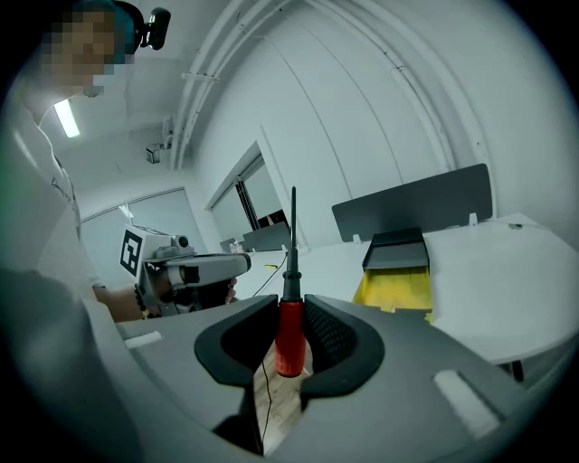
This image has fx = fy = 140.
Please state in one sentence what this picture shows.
A gripper with dark jaws holds a red-handled screwdriver upright in a white room, with a person on the left and a table behind it.
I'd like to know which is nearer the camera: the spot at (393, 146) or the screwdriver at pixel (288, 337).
screwdriver at pixel (288, 337)
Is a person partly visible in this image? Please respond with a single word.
Yes
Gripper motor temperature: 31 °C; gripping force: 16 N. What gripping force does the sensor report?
The gripping force is 16 N.
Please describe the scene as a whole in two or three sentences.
The wide-angle view shows a pale room with white walls, pipes running along the wall and ceiling, and a window in the background. In the foreground, two dark gripper jaws hold a tool, while a person on the left holds a device bearing a black-and-white square marker. A white table with a dark panel and a yellow and black object on it stands to the right.
